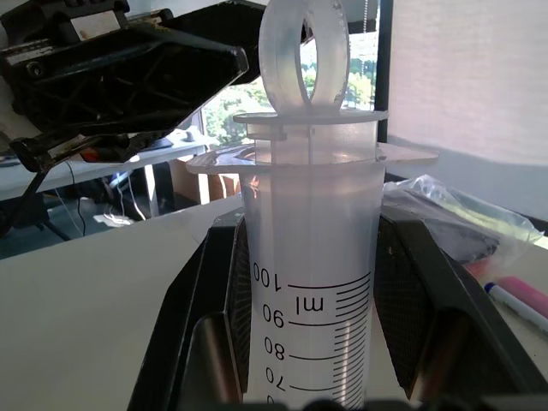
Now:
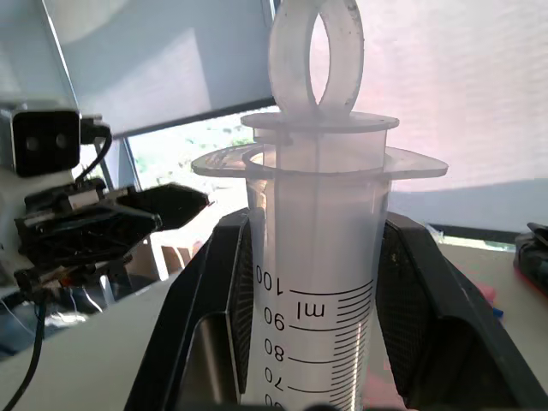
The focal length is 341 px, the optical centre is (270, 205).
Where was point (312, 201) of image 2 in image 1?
moved
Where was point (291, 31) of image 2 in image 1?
moved
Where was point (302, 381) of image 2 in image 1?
moved
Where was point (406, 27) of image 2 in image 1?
out of view
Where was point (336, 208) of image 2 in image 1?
moved
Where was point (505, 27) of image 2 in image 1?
out of view
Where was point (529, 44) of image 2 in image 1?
out of view
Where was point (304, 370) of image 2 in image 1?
moved
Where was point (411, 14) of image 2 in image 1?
out of view
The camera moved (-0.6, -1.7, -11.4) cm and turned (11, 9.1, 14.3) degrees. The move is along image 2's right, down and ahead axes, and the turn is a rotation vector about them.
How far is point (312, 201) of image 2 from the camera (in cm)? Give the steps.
Same point in image 1: it moved, so can't triangulate
Estimated depth ≈ 7.4 cm
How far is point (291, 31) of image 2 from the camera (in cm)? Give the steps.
Same point in image 1: it moved, so can't triangulate
Estimated depth ≈ 6.9 cm
